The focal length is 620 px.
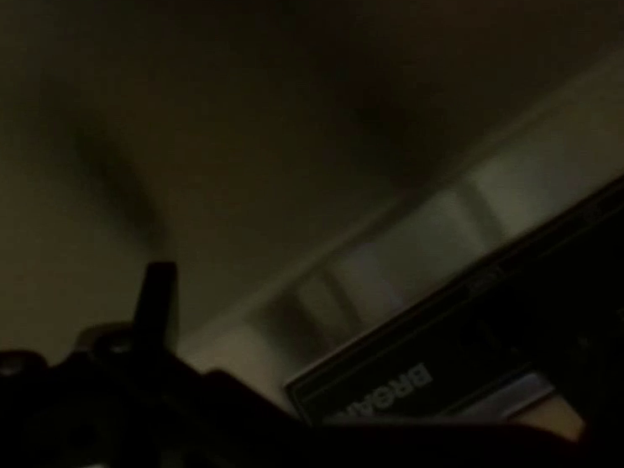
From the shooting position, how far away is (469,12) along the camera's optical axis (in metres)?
0.153

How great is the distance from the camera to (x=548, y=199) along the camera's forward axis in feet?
0.597

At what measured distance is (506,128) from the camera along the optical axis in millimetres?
183

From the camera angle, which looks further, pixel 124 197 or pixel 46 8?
pixel 124 197

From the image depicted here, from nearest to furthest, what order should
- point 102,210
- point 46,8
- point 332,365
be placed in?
point 46,8, point 102,210, point 332,365

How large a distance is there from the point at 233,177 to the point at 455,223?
6.8 centimetres

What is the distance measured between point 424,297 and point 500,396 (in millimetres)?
33

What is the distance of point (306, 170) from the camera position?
6.50 inches

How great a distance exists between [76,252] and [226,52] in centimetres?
6.5

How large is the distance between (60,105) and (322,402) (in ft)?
0.380

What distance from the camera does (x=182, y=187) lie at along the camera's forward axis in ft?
0.505

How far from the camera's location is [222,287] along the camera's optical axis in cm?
18.4

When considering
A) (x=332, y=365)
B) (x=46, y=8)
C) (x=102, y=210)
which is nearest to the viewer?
(x=46, y=8)

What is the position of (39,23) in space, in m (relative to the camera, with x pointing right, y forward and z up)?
(-0.053, 0.115, 0.041)

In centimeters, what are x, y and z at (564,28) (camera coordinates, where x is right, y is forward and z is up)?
(6.4, 16.7, 5.3)

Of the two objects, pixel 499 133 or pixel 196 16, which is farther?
pixel 499 133

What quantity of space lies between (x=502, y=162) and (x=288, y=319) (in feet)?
0.255

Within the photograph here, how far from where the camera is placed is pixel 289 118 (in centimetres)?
15.2

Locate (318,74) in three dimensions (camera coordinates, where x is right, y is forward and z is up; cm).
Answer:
(0.1, 14.8, 3.8)

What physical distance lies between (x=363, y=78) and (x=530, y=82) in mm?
50

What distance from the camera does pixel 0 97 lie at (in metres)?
0.121

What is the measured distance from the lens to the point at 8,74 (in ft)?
0.389
